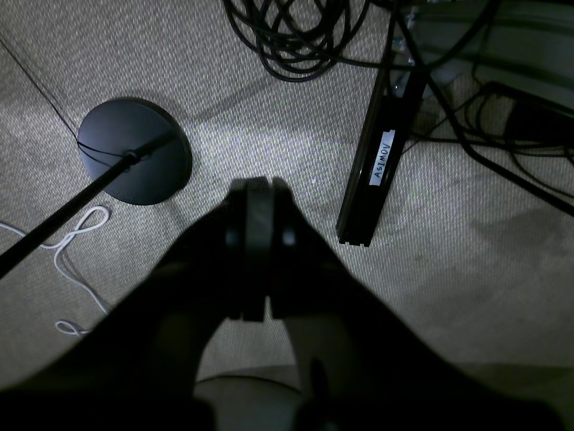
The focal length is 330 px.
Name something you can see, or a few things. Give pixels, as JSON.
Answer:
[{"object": "black aluminium bar", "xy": [378, 173]}]

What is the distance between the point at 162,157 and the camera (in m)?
0.27

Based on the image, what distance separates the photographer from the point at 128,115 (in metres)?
0.25

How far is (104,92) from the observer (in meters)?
0.25

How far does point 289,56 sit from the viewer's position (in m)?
0.24

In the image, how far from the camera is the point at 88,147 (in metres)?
0.26

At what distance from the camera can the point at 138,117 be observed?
252 mm

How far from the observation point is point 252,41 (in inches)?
9.17
